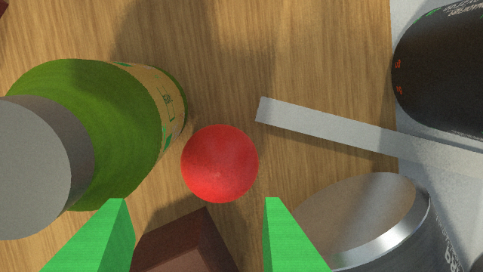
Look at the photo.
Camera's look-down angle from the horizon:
80 degrees
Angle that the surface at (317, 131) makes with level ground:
0 degrees
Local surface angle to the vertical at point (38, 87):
24 degrees
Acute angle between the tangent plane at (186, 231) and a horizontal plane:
90 degrees
